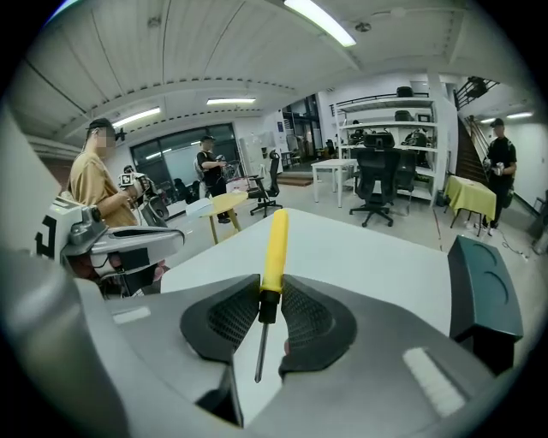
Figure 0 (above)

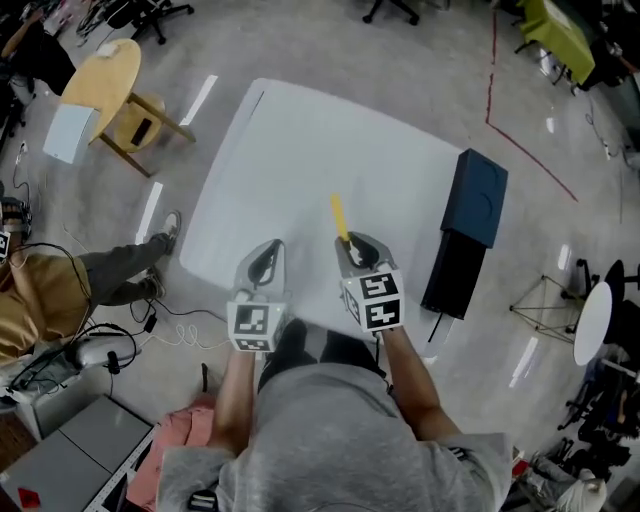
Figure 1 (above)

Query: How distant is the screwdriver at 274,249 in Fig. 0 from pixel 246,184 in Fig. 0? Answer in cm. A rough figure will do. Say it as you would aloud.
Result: four hundred twenty-three centimetres
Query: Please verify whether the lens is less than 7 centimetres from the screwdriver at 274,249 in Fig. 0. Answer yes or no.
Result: no
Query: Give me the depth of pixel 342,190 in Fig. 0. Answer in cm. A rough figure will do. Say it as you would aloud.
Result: two hundred eighty-two centimetres
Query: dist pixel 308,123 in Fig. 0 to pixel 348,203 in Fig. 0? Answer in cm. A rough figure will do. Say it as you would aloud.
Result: five hundred thirty-eight centimetres
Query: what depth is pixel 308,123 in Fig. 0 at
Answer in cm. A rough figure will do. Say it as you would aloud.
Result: five hundred forty-nine centimetres
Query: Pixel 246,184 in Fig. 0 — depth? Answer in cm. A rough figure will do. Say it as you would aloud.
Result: four hundred thirteen centimetres
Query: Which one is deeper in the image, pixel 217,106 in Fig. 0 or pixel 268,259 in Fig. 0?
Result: pixel 217,106 in Fig. 0
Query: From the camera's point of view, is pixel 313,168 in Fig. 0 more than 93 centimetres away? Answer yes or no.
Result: yes
